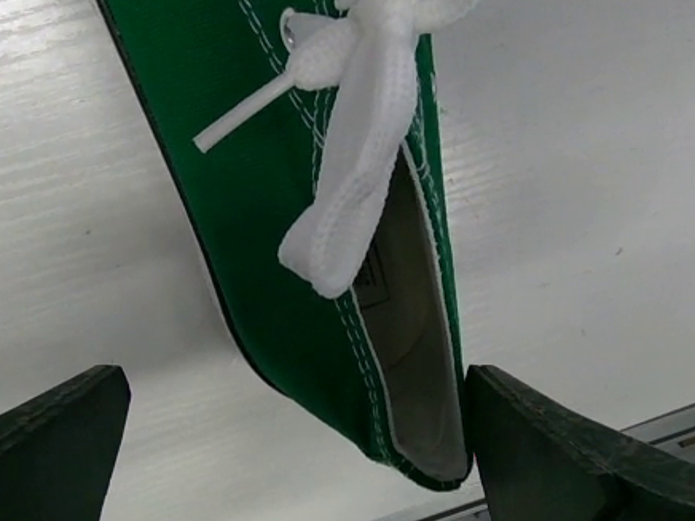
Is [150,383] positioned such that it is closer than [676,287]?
Yes

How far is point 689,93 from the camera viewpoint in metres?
0.216

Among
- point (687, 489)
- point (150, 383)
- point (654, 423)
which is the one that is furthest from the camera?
point (654, 423)

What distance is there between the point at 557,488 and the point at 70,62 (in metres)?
0.155

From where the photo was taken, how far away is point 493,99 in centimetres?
19.9

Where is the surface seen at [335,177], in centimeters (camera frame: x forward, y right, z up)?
(9.6, -0.2, 1.2)

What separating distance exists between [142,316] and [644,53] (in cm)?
18.0

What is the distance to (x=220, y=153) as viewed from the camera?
14.9cm

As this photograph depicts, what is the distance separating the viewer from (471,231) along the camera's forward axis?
21.1 cm

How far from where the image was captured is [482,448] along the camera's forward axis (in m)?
0.138

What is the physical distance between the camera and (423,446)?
142mm

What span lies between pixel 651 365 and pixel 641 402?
0.017 m

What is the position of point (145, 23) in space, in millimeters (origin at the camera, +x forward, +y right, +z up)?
(141, -45, 53)

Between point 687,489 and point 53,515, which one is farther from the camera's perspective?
point 53,515

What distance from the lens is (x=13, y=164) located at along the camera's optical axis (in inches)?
6.68

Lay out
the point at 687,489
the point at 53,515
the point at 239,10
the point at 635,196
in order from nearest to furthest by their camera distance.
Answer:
1. the point at 687,489
2. the point at 53,515
3. the point at 239,10
4. the point at 635,196

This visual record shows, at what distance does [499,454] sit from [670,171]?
145 millimetres

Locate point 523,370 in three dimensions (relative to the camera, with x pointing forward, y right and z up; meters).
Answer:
(0.234, 0.066, -0.041)

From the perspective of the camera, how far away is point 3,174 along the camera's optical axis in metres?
0.170

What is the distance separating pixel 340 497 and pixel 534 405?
13.8cm

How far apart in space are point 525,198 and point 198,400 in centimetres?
12.8

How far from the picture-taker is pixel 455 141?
200mm

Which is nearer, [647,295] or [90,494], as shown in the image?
[90,494]
